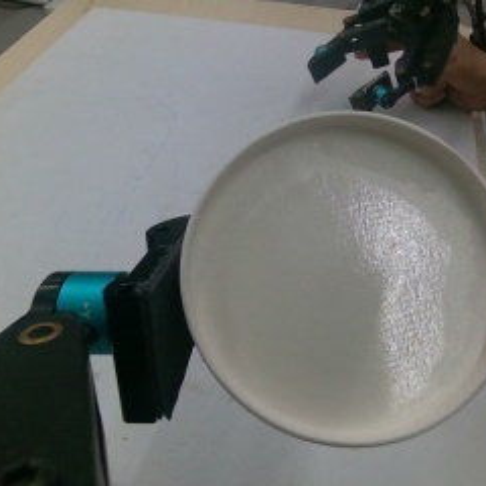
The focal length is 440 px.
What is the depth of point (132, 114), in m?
0.456
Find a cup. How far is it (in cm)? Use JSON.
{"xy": [351, 276], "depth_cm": 8.1}
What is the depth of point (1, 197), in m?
0.375
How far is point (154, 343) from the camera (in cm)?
7.6
